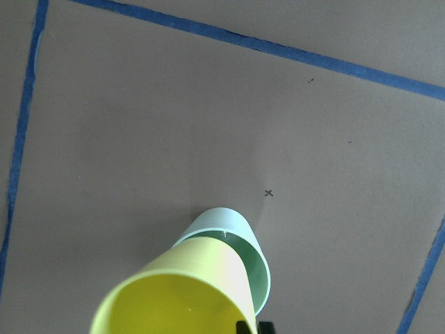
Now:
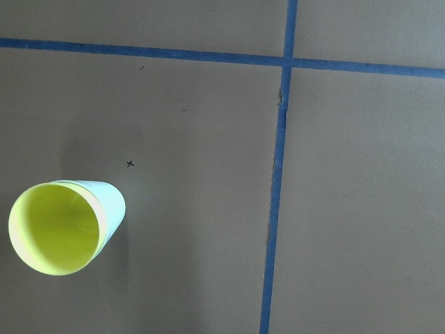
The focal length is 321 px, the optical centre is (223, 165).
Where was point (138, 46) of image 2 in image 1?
[313, 52]
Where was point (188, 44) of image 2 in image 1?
[377, 61]
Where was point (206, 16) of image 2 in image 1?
[409, 29]
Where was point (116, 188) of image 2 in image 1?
[246, 218]
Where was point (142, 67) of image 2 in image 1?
[311, 80]
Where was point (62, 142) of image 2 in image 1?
[194, 152]
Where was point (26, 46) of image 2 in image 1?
[171, 24]
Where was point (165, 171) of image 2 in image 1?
[308, 210]
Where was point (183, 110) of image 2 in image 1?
[349, 142]
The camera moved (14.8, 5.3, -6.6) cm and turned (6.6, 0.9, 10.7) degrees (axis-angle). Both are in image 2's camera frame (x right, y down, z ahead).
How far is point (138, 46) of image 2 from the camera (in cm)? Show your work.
Same point in image 1: (313, 52)
Lens distortion: small
With the camera's turn undone = (313, 52) rotated by (-6.6, -0.9, -10.7) degrees = (286, 79)
Disparity in x = 286 − 138 = 148 px
Pixels from centre = 286 − 223 = 63 px
Depth = (focal length × move right − pixels from centre × move ahead) / disparity = (321 × 14.8 − 63 × (-6.6)) / 148 = (4750.8 − (-415.8)) / 148 = 5166.6 / 148 = 34.9 cm
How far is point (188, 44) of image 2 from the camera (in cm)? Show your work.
Same point in image 1: (377, 61)
Lens distortion: small
With the camera's turn undone = (377, 61) rotated by (-6.6, -0.9, -10.7) degrees = (348, 76)
Disparity in x = 348 − 188 = 160 px
Pixels from centre = 348 − 223 = 125 px
Depth = (focal length × move right − pixels from centre × move ahead) / disparity = (321 × 14.8 − 125 × (-6.6)) / 160 = (4750.8 − (-825)) / 160 = 5575.8 / 160 = 34.8 cm
